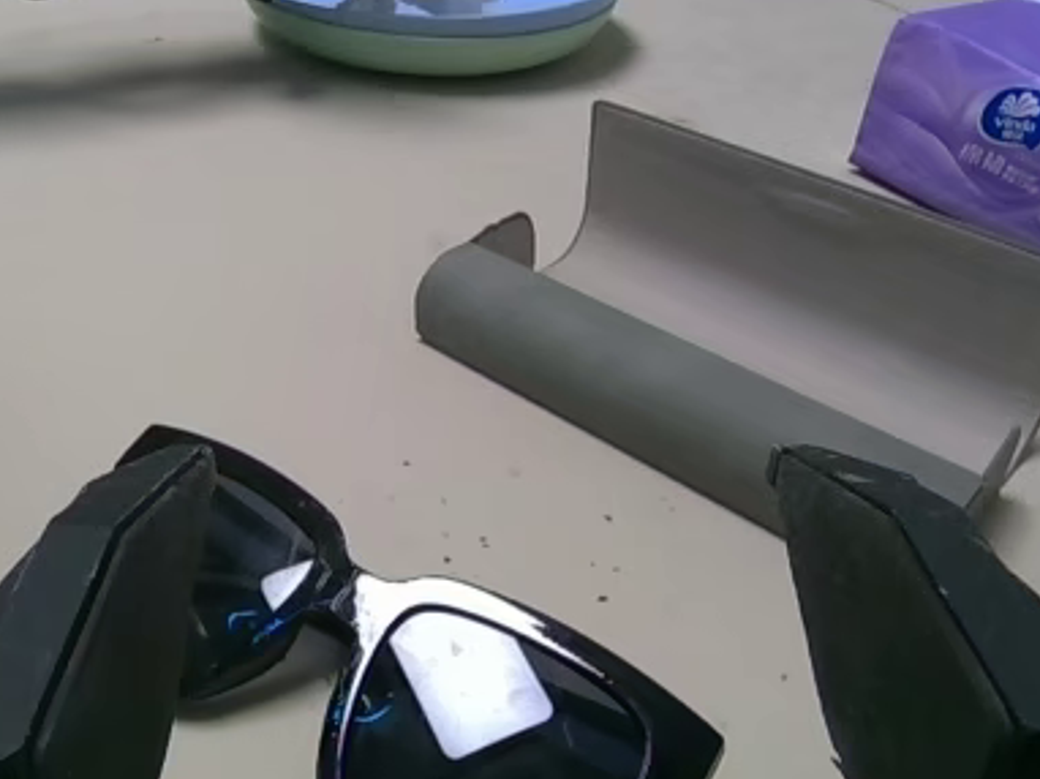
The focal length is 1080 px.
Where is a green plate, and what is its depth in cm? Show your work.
Pixel: (423, 55)
Opposite edges: (269, 34), (582, 44)
Apparent size = √((582 - 269)² + (44 - 34)²) = 313 px
Real size ≈ 14.4 cm
Distance = focal length · real size / apparent size = 1080 · 14.4 / 313 = 49.7 cm
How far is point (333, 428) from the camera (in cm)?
27.3
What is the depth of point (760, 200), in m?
0.307
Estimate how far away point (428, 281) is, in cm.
30.3
